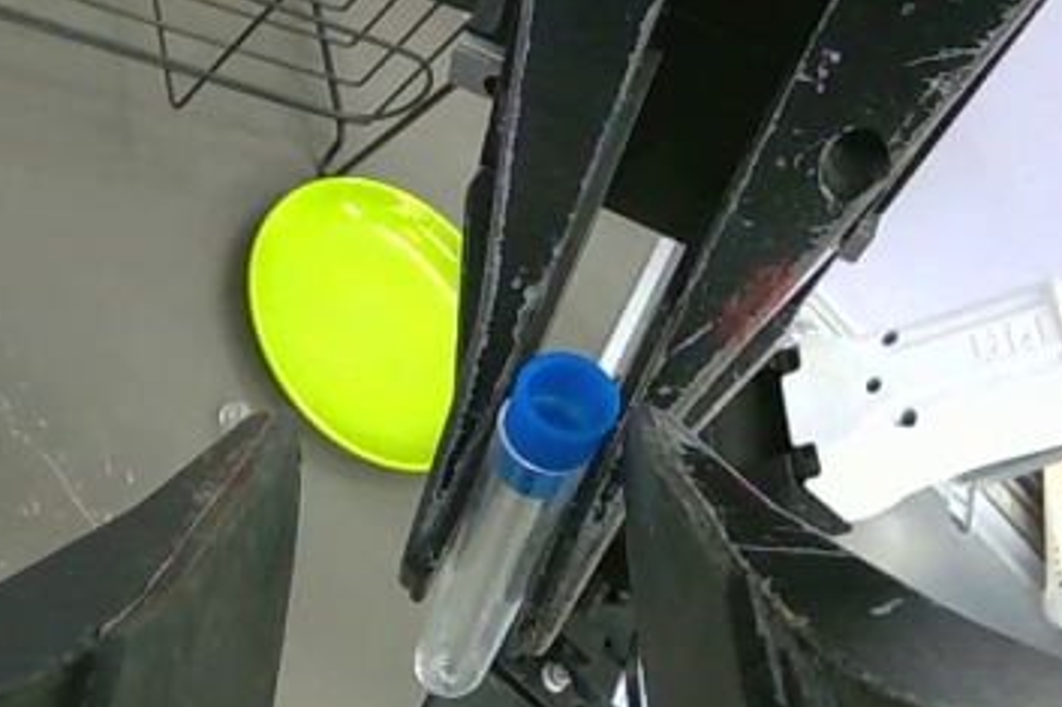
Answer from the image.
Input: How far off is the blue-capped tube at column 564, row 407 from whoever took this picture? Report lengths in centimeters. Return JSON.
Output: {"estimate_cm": 14.7}
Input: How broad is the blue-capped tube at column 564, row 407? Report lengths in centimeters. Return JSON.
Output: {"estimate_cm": 1.1}
